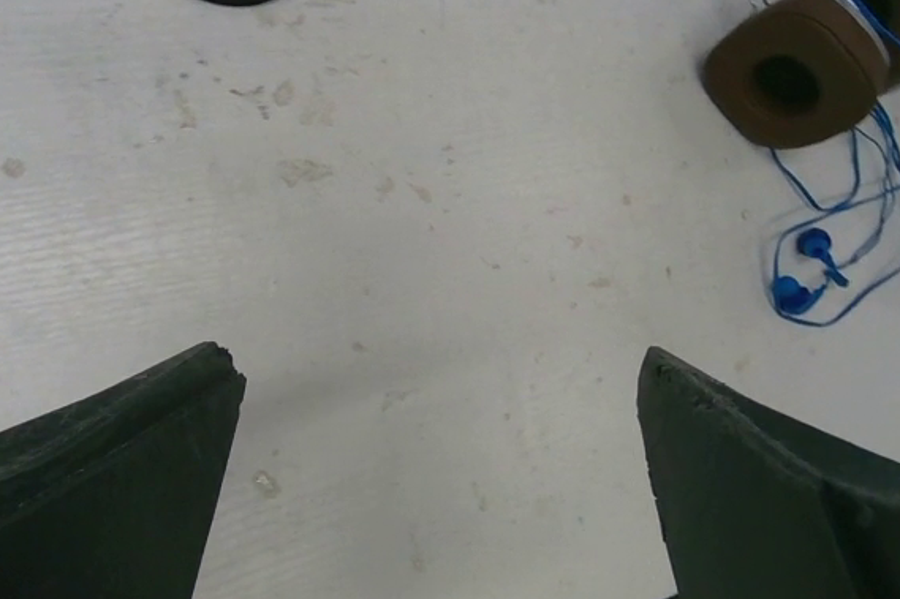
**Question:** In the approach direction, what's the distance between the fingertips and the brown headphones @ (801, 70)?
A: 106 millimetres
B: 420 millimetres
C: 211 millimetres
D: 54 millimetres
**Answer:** C

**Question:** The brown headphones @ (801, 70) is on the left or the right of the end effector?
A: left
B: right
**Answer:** B

